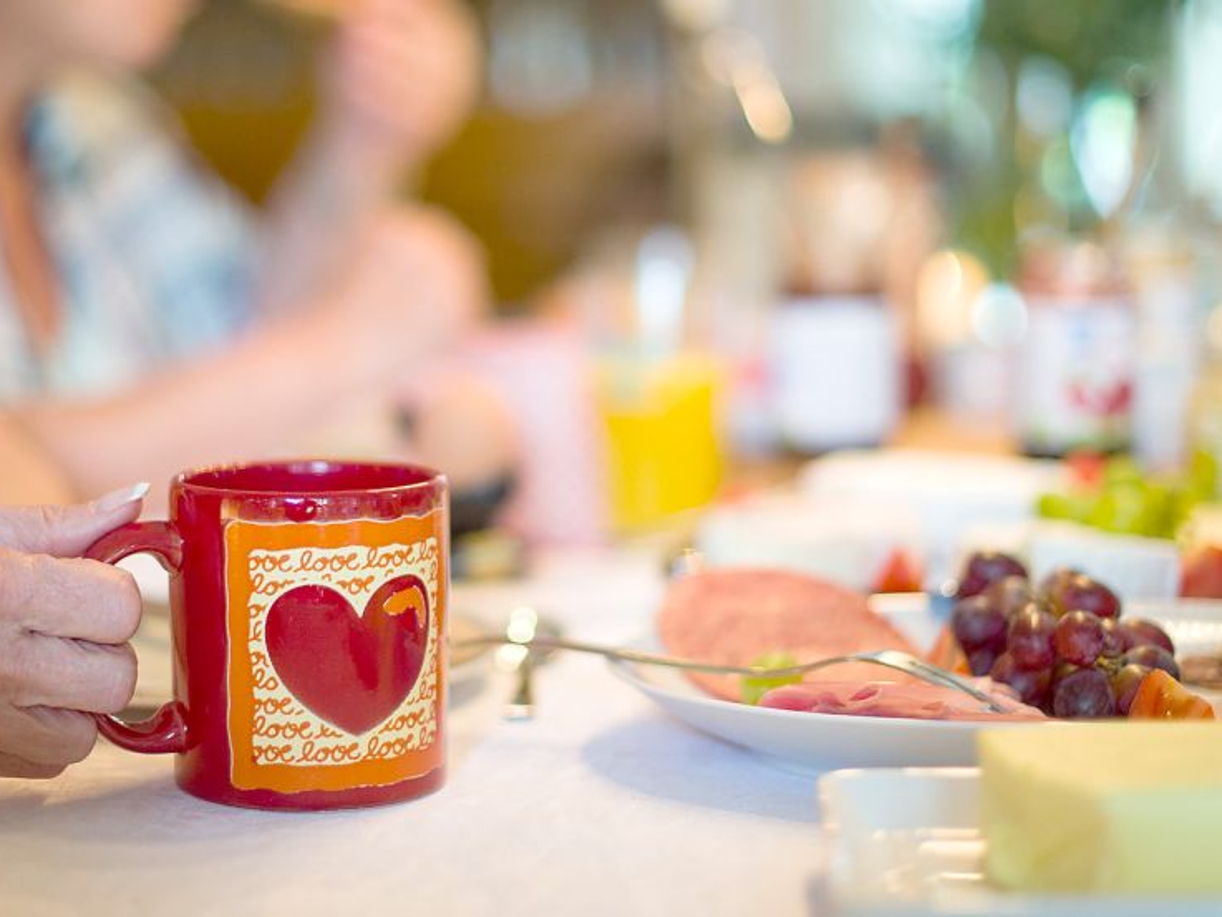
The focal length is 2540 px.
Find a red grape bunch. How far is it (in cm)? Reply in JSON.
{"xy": [1055, 637], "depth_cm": 83.3}
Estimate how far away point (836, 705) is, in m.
0.803
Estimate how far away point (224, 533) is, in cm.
77.8
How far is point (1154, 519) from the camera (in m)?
1.104
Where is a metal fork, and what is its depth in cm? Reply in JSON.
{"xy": [766, 672], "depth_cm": 83.6}
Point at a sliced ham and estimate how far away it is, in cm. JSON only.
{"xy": [897, 702], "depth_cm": 79.7}
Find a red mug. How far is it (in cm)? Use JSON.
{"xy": [300, 634], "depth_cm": 77.9}
